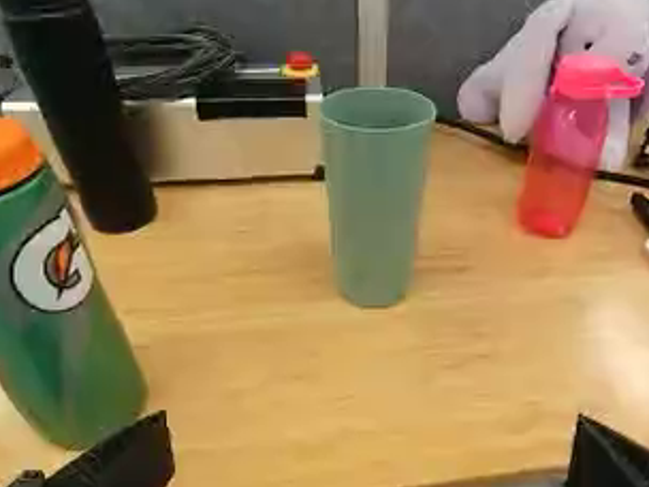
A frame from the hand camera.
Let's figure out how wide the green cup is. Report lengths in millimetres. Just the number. 72
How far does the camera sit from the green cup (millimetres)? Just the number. 392
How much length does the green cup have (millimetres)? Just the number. 182
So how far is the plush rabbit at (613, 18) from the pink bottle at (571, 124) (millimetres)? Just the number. 177
